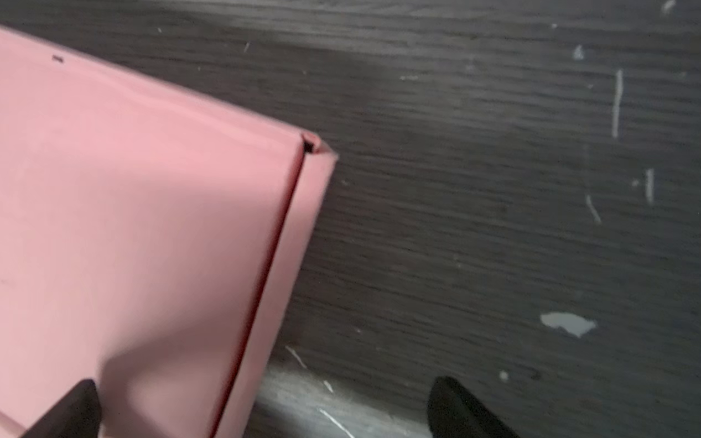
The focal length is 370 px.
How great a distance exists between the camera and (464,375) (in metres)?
0.12

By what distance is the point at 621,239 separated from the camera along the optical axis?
119mm

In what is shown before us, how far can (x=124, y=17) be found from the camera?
115mm

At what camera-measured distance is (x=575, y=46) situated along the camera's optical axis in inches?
4.44

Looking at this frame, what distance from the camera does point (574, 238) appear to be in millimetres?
119

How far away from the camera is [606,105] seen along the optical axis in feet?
0.38

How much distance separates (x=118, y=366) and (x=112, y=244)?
1.14 inches

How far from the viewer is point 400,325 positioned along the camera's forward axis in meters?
0.12

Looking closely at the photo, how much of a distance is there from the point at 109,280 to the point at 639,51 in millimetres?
147

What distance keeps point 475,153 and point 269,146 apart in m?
0.07

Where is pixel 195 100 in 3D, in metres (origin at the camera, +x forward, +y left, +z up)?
(0.077, 0.035, 0.025)

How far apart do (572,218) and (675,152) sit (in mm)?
28

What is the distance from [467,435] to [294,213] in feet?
0.18

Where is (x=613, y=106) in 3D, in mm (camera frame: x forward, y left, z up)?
(114, -67, 29)

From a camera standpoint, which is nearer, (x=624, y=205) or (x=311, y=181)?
(x=311, y=181)

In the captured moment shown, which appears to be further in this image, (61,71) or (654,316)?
(654,316)

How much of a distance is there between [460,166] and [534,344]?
0.05 metres

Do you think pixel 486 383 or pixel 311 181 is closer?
pixel 311 181

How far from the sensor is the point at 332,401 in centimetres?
12.9

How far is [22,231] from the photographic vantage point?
0.08 m

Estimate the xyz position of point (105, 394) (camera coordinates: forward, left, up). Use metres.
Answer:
(0.087, 0.063, -0.042)
